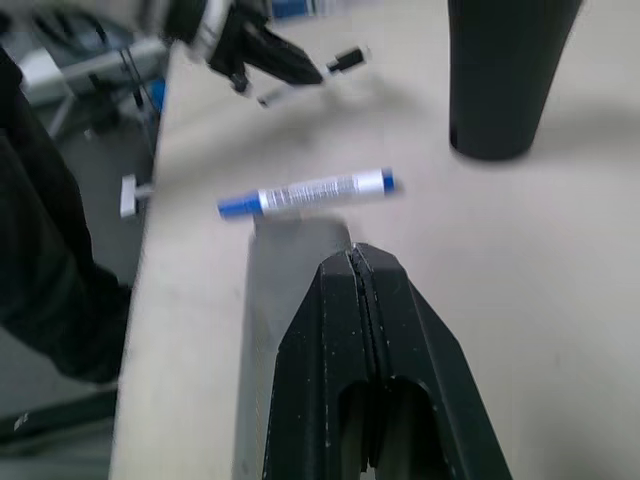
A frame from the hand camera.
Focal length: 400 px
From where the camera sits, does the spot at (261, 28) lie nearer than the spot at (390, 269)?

no

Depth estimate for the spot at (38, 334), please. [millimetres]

806

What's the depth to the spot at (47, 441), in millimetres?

905

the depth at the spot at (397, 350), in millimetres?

61

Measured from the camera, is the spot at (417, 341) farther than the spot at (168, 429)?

no

